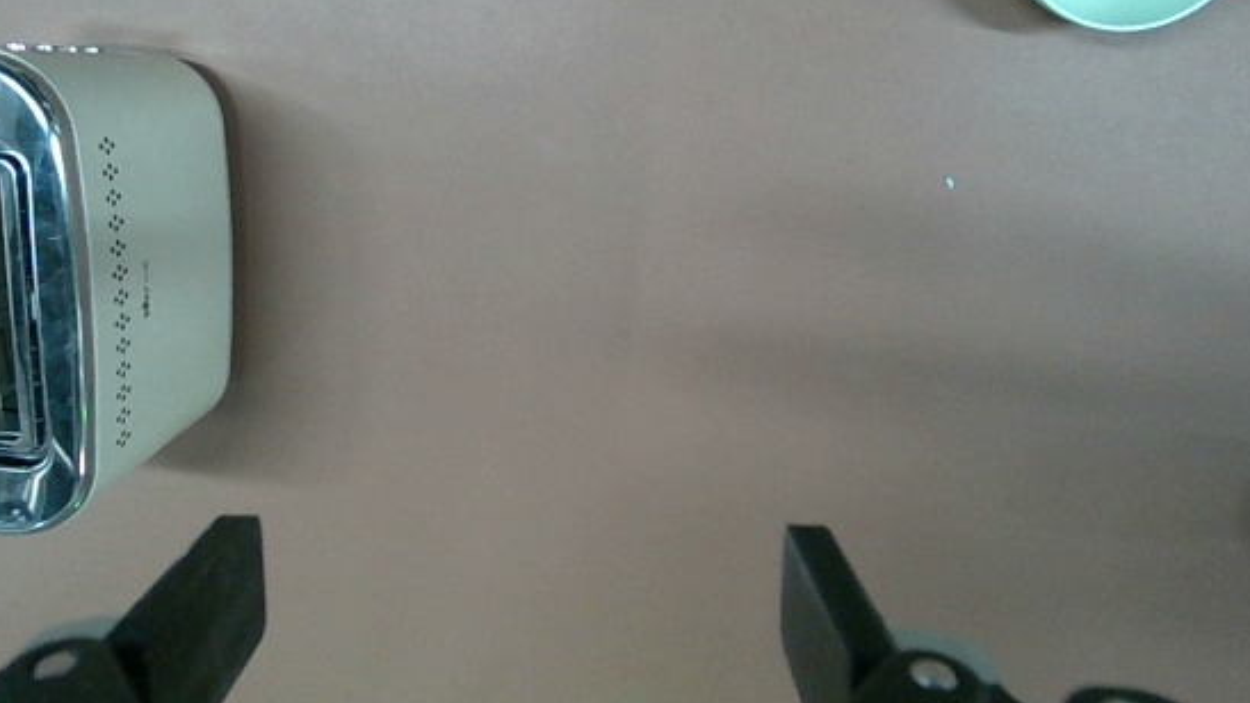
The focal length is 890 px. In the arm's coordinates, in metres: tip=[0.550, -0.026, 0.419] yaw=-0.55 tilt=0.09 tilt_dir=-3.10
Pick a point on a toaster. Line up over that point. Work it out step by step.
Toaster: at (49, 286)
Going straight down, the gripper lands at: (614, 242)
Error right in the picture ≈ -0.271 m
Error up in the picture ≈ 0.006 m, after correcting for the viewing angle (in raw pixels, the point is below the landing spot)
Picture right, in the arm's axes = (cos(yaw), sin(yaw)) = (cos(-0.55), sin(-0.55)) = (0.853, -0.523)
Picture up, in the arm's axes = (-sin(yaw), cos(yaw)) = (0.523, 0.853)
Move = error right × picture right + error up × picture up = -0.271 × (0.853, -0.523) + 0.006 × (0.523, 0.853) = (-0.228, 0.147) m
Target = tip + move = (0.550, -0.026) + (-0.228, 0.147) = (0.322, 0.121) m
Distance to move = √((-0.228)² + 0.147²) = 0.271 m
Lined up to begin with (within 0.02 m)? 0.271 ≥ 0.02, so no
